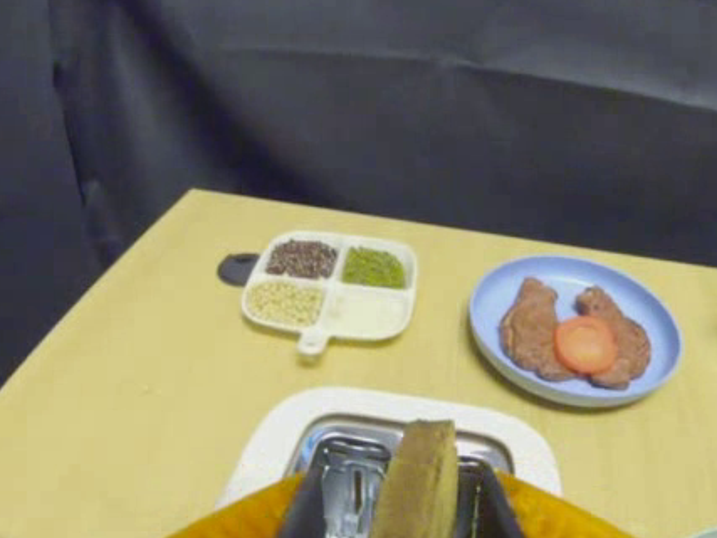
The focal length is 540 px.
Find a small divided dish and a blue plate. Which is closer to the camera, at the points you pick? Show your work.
Small divided dish: pixel (303, 296), depth ≈ 48.0 cm
Blue plate: pixel (571, 274), depth ≈ 56.0 cm
Compare the depths: 48.0 < 56.0
Answer: small divided dish
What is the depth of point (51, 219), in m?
0.644
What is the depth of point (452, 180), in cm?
73.3
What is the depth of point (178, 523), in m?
0.277
